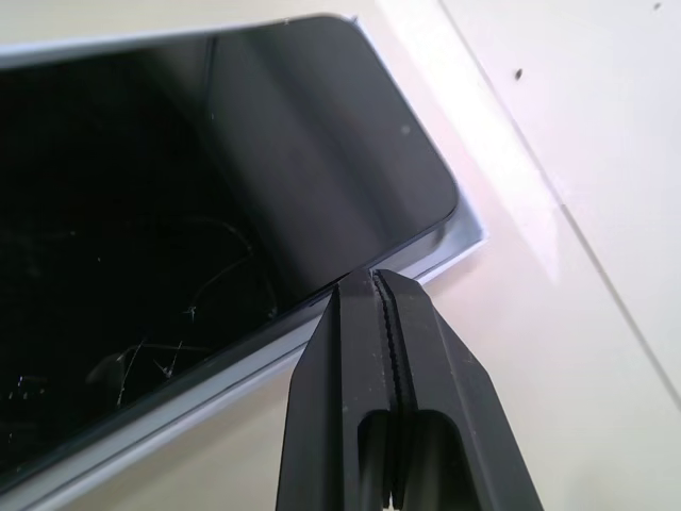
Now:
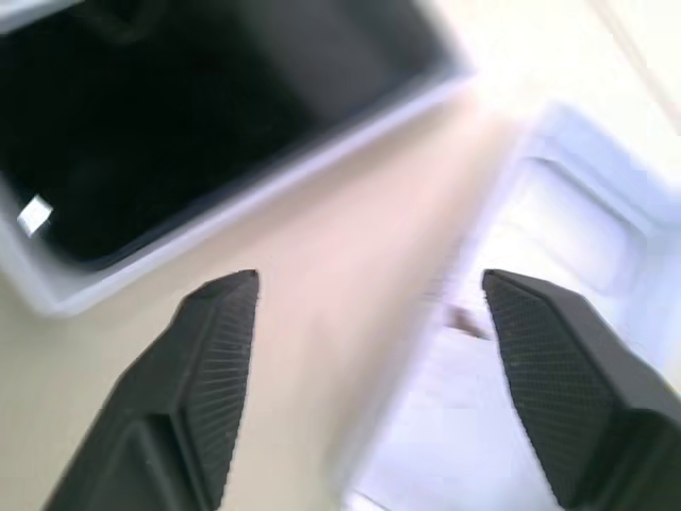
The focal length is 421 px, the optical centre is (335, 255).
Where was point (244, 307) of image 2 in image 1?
on the gripper
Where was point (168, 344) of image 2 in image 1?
on the gripper
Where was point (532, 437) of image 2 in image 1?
on the gripper
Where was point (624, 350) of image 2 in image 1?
on the gripper
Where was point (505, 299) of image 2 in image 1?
on the gripper
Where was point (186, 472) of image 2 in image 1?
on the gripper
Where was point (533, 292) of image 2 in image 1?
on the gripper
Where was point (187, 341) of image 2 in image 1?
on the gripper
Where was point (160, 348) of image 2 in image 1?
on the gripper
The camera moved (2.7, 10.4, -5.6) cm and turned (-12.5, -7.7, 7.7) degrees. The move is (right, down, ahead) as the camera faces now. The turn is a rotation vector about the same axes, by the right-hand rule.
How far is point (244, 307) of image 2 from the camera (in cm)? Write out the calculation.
Same point in image 1: it moves with the camera, so can't triangulate
Depth by eye ≈ 8.8 cm
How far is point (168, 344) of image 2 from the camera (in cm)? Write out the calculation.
Same point in image 1: it moves with the camera, so can't triangulate
Depth by eye ≈ 6.6 cm
